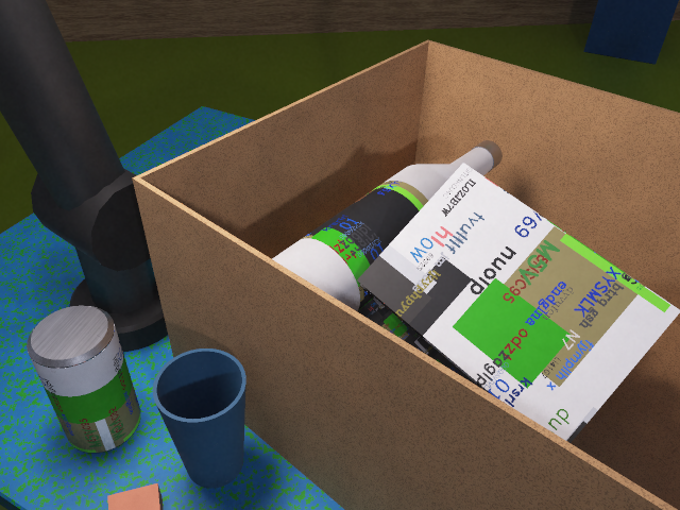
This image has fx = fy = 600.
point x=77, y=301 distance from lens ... 61.5cm.
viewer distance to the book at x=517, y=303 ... 42.7cm.
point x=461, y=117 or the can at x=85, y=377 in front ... The can at x=85, y=377.
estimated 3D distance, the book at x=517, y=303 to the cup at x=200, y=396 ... 26.6cm.
